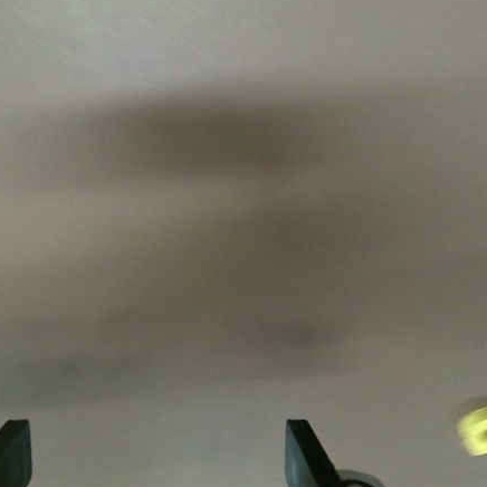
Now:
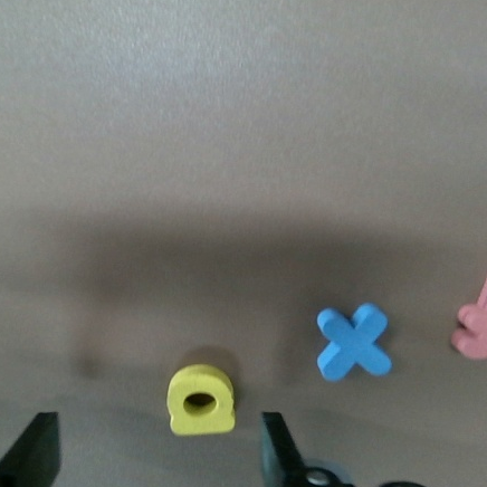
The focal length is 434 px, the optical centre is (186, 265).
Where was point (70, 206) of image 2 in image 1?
[377, 349]
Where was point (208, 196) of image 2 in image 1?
[471, 311]
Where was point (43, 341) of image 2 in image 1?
[372, 428]
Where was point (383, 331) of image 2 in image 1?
out of view
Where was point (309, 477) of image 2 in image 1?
on the gripper
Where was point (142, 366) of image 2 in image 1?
[443, 419]
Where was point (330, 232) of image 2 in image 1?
out of view
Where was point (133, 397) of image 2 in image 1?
[440, 438]
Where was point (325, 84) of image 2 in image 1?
out of view
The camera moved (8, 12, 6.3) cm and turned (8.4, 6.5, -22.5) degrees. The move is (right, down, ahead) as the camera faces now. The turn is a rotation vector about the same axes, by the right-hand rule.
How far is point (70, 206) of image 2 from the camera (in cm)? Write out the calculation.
Same point in image 1: (377, 349)
Lens distortion: small
Corrected for the turn = (377, 349) rotated by (-8.4, -6.5, 22.5) degrees = (271, 471)
Disparity in y = 471 - 206 = 265 px
Pixels from centre = 471 - 265 = 206 px
Depth = (focal length * move down - pixels from centre * move ahead) / disparity = (434 * 12 - 206 * 6.3) / 265 = (5208 - 1297.8) / 265 = 3910.2 / 265 = 14.8 cm
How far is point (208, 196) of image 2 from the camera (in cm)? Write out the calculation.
Same point in image 1: (471, 311)
Lens distortion: small
Corrected for the turn = (471, 311) rotated by (-8.4, -6.5, 22.5) degrees = (367, 466)
Disparity in y = 466 - 196 = 270 px
Pixels from centre = 466 - 265 = 201 px
Depth = (focal length * move down - pixels from centre * move ahead) / disparity = (434 * 12 - 201 * 6.3) / 270 = (5208 - 1266.3) / 270 = 3941.7 / 270 = 14.6 cm
